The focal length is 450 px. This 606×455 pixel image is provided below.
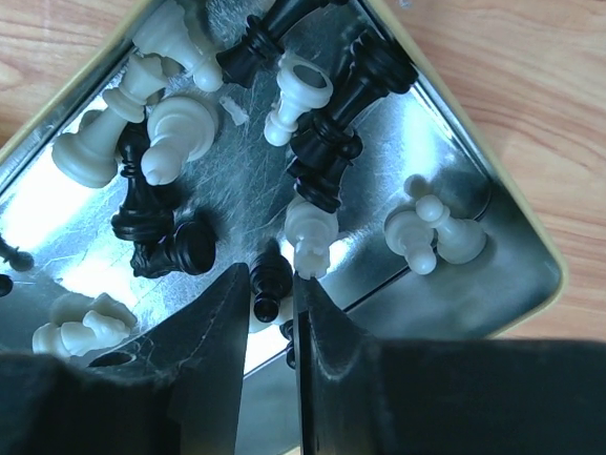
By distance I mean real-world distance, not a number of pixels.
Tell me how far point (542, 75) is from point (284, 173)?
8.3cm

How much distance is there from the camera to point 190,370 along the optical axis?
6.8 centimetres

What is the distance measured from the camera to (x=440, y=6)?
12.4 cm

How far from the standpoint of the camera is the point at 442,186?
150 millimetres

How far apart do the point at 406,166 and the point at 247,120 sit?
53 mm

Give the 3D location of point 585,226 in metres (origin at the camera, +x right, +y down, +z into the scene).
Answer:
(0.100, 0.000, 0.162)

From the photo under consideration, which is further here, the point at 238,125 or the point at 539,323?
the point at 539,323

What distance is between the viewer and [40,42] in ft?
0.411

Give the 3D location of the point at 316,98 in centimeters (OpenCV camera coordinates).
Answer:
(0.4, -3.4, 11.9)

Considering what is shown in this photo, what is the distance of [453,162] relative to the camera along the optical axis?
0.145 m

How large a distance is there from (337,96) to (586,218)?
0.334 ft

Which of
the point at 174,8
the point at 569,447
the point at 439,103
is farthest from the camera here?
the point at 439,103

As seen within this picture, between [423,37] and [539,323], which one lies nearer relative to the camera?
[423,37]

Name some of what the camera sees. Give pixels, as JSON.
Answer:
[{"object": "tin", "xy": [519, 223]}]

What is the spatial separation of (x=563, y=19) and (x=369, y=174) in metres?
0.069

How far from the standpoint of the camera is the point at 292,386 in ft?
0.579

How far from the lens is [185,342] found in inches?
3.34

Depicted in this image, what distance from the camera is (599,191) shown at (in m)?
0.155
